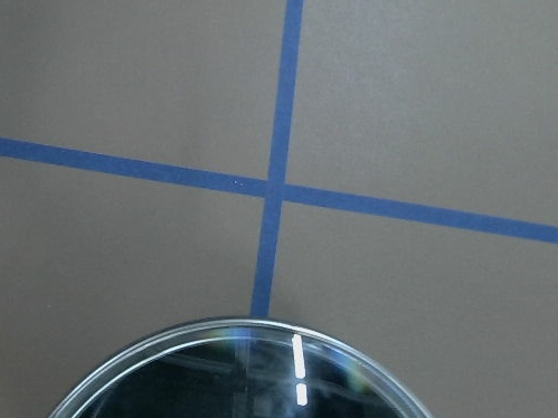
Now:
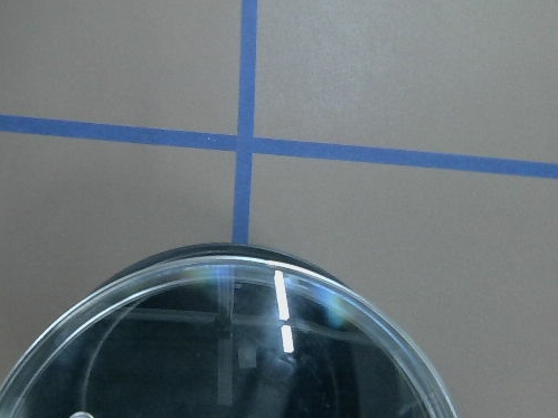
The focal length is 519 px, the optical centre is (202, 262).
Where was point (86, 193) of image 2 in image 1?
[99, 232]
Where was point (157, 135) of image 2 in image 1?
[180, 174]
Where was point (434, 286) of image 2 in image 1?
[470, 361]
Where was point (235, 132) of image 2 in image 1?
[265, 176]
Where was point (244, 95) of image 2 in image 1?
[278, 137]
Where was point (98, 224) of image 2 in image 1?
[110, 266]
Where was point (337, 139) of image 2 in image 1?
[375, 192]
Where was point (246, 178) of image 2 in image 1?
[274, 227]
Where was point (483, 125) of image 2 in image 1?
[535, 188]
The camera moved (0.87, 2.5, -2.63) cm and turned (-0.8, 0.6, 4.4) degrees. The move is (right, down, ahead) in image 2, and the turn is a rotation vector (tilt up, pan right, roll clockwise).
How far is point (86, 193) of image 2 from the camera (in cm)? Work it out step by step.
Match in image 1: (99, 232)
Lens distortion: small
Corrected for the turn = (99, 232) rotated by (0.8, -0.6, -4.4) degrees = (91, 233)
Parallax in y = 233 - 193 = 40 px
Pixels from centre = 233 - 262 = -29 px
Depth = (focal length × move down - pixels from centre × move ahead) / parallax = (519 × 2.5 - (-29) × (-2.63)) / 40 = (1297.5 - 76.27) / 40 = 1221.23 / 40 = 30.5 cm
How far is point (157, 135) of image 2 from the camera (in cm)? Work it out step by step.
Match in image 1: (180, 174)
Lens distortion: small
Corrected for the turn = (180, 174) rotated by (0.8, -0.6, -4.4) degrees = (168, 169)
Parallax in y = 169 - 135 = 34 px
Pixels from centre = 169 - 262 = -93 px
Depth = (focal length × move down - pixels from centre × move ahead) / parallax = (519 × 2.5 - (-93) × (-2.63)) / 34 = (1297.5 - 244.59) / 34 = 1052.91 / 34 = 31.0 cm
